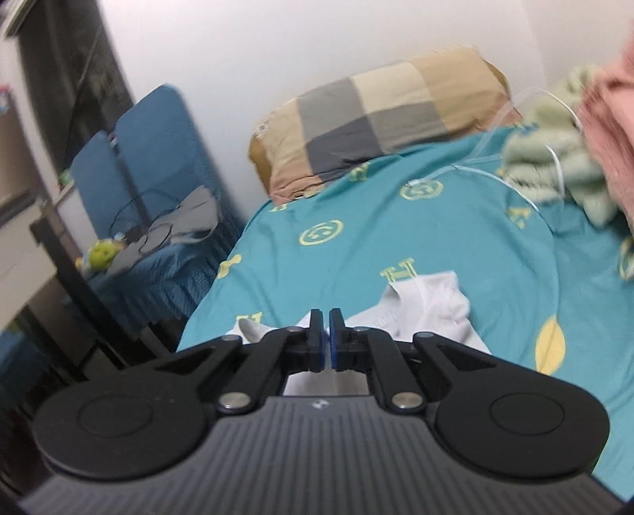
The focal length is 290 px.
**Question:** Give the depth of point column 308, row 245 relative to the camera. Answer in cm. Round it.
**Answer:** about 47 centimetres

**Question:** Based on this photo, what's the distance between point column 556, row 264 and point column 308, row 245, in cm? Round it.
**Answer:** about 35 centimetres

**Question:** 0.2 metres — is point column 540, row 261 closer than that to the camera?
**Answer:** nope

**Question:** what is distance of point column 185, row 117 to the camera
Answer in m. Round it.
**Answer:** about 0.95 metres

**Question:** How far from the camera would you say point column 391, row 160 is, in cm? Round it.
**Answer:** about 60 centimetres

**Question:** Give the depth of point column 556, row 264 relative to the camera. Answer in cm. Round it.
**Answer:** about 23 centimetres

